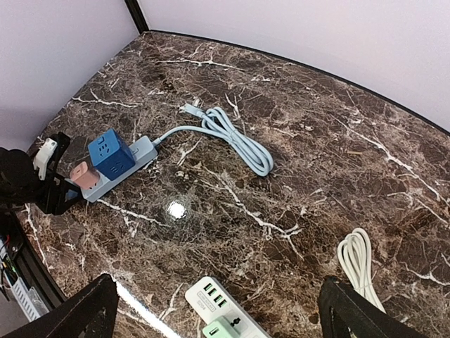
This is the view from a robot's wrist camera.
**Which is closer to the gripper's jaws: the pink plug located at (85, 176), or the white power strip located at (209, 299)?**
the white power strip

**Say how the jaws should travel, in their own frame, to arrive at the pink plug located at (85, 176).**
24.6 cm to the left, 9.5 cm down and 28.9 cm forward

